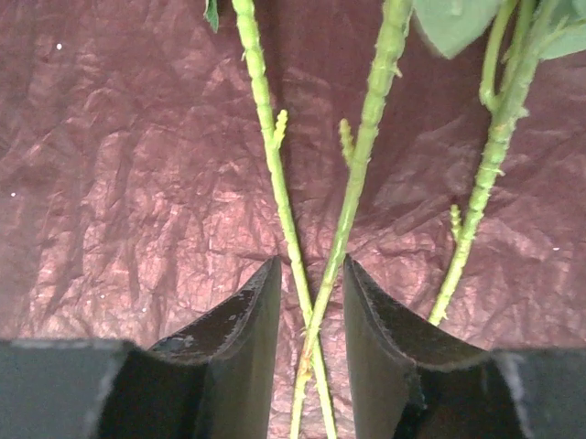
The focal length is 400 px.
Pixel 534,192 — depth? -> 14.1 centimeters
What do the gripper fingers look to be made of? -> They look like dark grey or black plastic or rubber.
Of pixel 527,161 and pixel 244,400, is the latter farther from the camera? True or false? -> False
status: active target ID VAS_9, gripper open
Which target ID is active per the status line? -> The active target ID is VAS_9.
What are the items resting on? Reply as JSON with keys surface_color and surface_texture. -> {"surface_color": "reddish brown", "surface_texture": "crinkled, slightly shiny"}
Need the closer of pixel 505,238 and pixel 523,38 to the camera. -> Pixel 523,38
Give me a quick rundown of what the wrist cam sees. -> Three green, knobbly plant stems lie on a wrinkled backdrop, with some leaves along the top edge. Two of the stems cross near the bottom between the dark gripper fingers, and the third is off to the right.
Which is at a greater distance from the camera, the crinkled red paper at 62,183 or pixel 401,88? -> The crinkled red paper at 62,183
